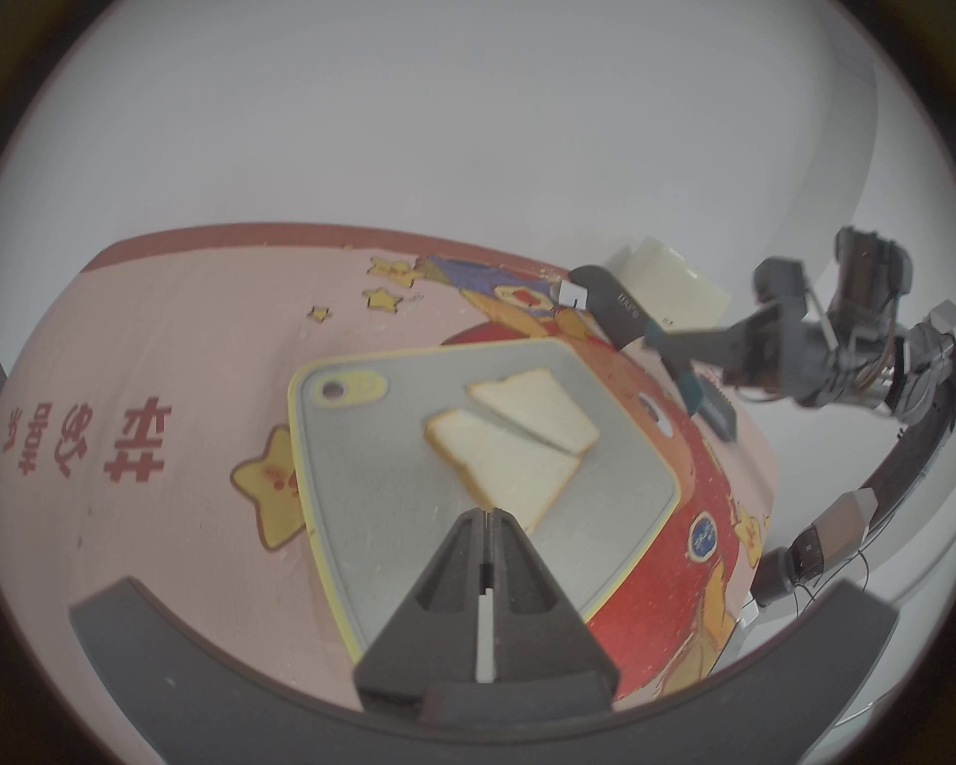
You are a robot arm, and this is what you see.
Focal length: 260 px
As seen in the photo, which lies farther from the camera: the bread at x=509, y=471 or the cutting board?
bread

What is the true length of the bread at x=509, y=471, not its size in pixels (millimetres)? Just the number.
85

